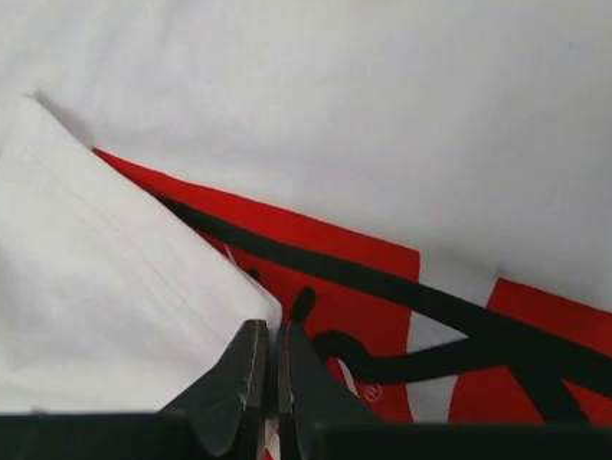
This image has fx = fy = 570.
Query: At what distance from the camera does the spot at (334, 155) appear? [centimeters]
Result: 16.1
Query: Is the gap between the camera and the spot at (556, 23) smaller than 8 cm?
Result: No
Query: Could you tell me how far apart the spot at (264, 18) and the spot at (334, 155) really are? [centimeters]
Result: 5.2
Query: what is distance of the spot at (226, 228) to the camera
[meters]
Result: 0.180
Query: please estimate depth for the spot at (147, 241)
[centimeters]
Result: 19.4
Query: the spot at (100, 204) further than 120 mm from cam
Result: Yes
